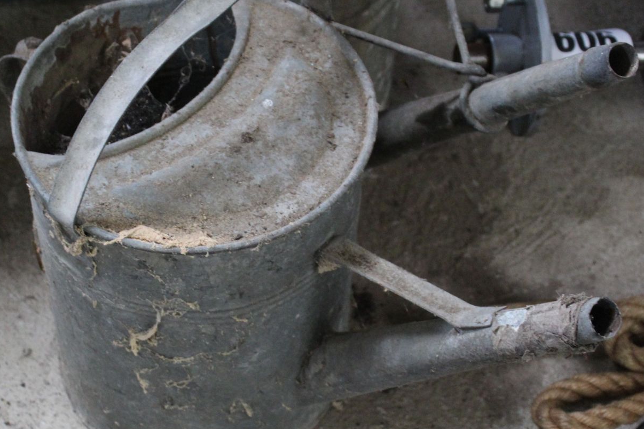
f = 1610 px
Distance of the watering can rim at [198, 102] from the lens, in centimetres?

approx. 108.4 centimetres

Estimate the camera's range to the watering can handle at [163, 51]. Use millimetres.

approx. 988 millimetres

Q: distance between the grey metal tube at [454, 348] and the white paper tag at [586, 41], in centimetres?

approx. 46.1 centimetres

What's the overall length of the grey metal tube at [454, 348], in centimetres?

approx. 21.3 centimetres

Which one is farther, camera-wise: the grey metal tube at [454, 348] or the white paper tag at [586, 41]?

the white paper tag

